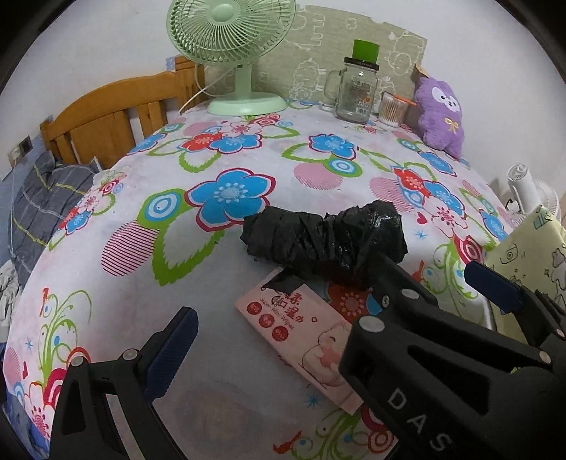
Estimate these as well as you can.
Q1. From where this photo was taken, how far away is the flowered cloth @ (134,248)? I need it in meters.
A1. It's about 0.149 meters away.

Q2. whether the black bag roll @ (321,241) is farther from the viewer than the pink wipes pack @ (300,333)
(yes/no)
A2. Yes.

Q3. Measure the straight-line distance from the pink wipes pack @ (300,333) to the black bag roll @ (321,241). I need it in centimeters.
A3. About 5.6 centimeters.

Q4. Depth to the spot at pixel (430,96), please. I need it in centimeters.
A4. 33.1 centimeters from the camera.

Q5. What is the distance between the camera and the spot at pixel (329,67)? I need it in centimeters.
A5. 39.5 centimeters from the camera.

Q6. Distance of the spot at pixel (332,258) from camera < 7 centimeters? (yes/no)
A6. No.

